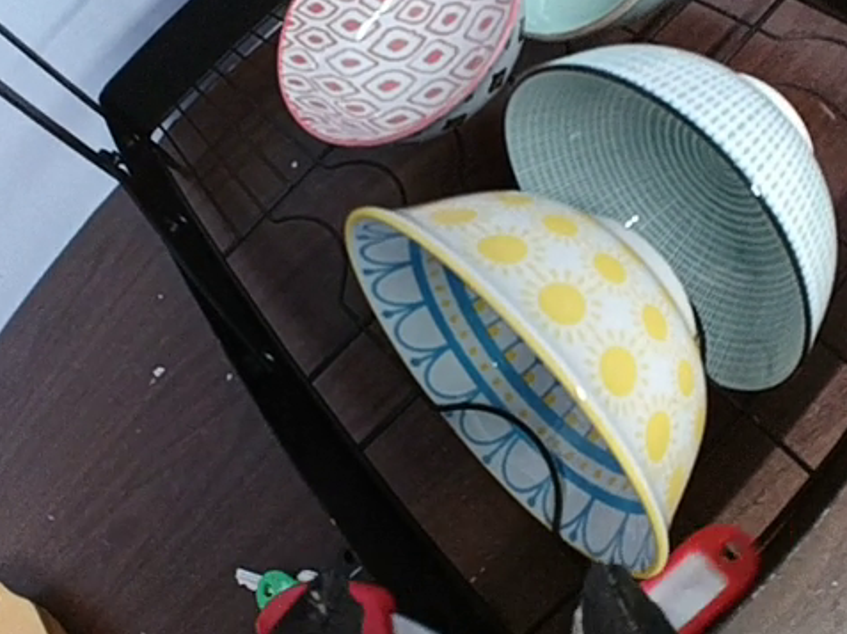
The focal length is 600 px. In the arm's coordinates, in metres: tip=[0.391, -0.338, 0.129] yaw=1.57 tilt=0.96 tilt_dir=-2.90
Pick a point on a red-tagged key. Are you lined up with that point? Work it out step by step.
Red-tagged key: at (707, 578)
Spot straight below the gripper: (581, 580)
Gap right in the picture ≈ 0.041 m
Gap up in the picture ≈ -0.001 m
Picture right, in the arm's axes = (cos(yaw), sin(yaw)) = (cos(1.57), sin(1.57)) = (0.001, 1.000)
Picture up, in the arm's axes = (-sin(yaw), cos(yaw)) = (-1.000, 0.001)
Move = gap right × picture right + gap up × picture up = 0.041 × (0.001, 1.000) + (-0.001) × (-1.000, 0.001) = (0.001, 0.041) m
Goal = tip + move = (0.391, -0.338) + (0.001, 0.041) = (0.392, -0.297) m
Distance to move = √(0.001² + 0.041²) = 0.041 m
Lined up (within 0.02 m)? 0.041 ≥ 0.02, so no
